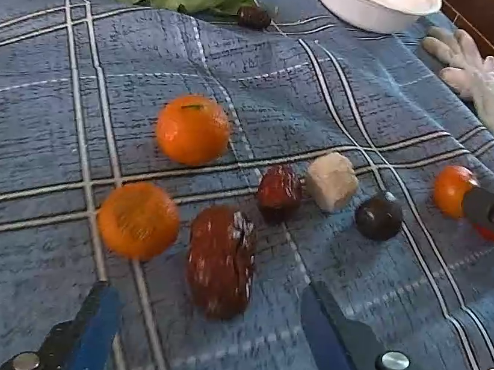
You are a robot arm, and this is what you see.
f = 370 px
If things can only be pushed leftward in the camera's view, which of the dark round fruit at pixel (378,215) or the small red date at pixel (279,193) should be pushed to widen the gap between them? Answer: the small red date
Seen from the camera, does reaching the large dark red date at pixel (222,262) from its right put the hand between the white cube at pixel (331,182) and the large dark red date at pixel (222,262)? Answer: yes
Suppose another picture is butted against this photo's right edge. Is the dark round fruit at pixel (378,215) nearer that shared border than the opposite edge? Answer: yes
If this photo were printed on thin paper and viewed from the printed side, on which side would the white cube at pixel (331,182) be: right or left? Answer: right
